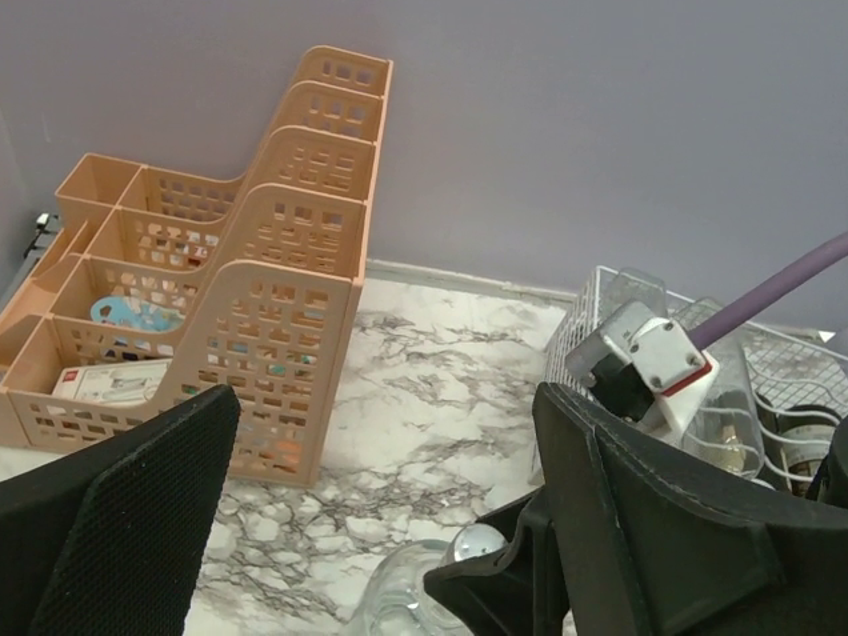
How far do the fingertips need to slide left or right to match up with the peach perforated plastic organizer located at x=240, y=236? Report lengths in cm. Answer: 11.7 centimeters to the left or so.
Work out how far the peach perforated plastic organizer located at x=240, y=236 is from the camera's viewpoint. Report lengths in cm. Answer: 42.3 centimeters from the camera.
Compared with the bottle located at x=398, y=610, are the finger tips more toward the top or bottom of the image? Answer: The finger tips are closer to the top edge than the bottle located at x=398, y=610.
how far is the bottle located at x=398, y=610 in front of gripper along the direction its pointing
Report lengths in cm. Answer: Around 4.2 centimeters to go.
